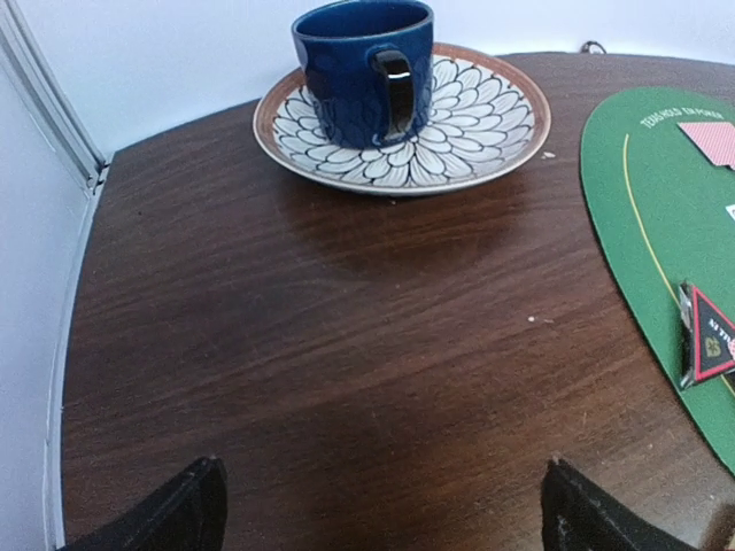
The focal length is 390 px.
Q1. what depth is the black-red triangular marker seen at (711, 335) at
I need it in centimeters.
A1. The black-red triangular marker seen at (711, 335) sits about 15.5 cm away.

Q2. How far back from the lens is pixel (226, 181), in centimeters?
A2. About 26.4 cm from the camera.

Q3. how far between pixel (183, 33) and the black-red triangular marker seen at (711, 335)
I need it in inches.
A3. approx 18.4 in

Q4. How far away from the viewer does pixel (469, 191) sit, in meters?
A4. I'd say 0.238 m.

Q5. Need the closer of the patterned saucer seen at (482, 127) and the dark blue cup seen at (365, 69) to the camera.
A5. the dark blue cup

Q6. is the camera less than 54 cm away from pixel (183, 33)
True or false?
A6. true

